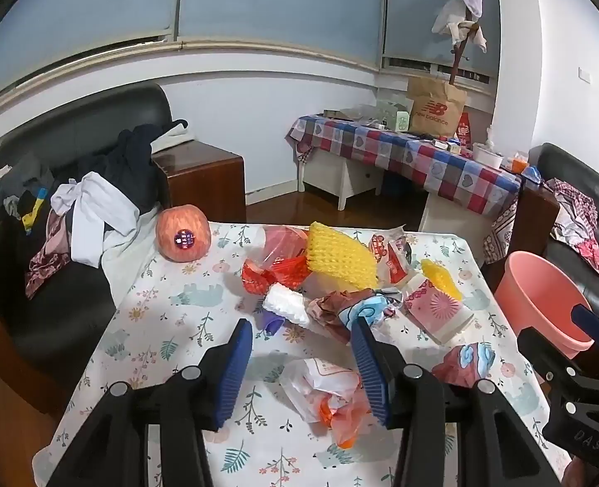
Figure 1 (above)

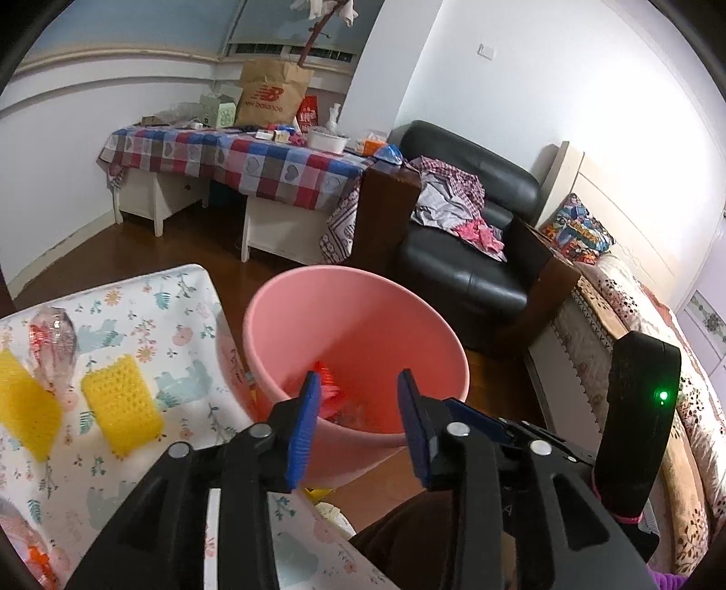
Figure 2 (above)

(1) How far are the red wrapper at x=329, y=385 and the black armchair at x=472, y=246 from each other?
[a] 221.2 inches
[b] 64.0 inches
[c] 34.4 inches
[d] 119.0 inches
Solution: c
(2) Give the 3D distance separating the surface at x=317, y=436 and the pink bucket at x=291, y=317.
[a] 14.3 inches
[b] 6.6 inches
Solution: b
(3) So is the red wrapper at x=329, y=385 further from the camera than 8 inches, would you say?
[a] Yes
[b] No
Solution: a
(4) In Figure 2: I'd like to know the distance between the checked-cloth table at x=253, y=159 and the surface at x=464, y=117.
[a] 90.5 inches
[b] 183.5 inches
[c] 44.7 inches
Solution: c
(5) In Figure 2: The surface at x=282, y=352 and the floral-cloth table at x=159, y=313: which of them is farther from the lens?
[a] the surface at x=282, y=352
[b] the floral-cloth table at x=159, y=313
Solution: a
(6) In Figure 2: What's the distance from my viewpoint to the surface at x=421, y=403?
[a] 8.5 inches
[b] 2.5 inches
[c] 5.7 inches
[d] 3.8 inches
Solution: d
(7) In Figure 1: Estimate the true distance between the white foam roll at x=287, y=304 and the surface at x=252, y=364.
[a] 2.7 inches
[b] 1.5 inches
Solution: a
